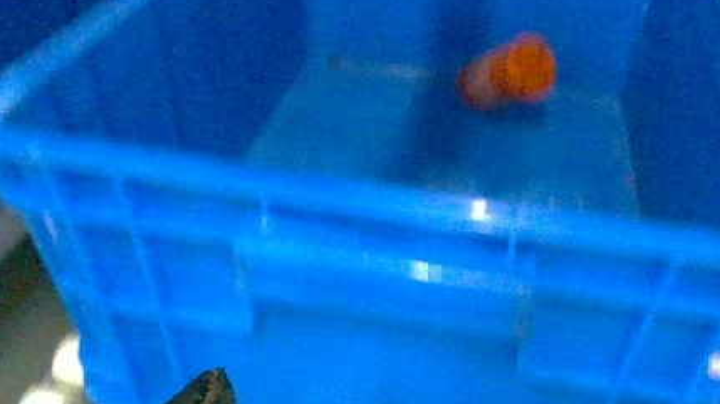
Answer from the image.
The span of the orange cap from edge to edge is 48 millimetres.
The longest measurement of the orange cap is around 85 millimetres.
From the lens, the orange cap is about 533 millimetres away.
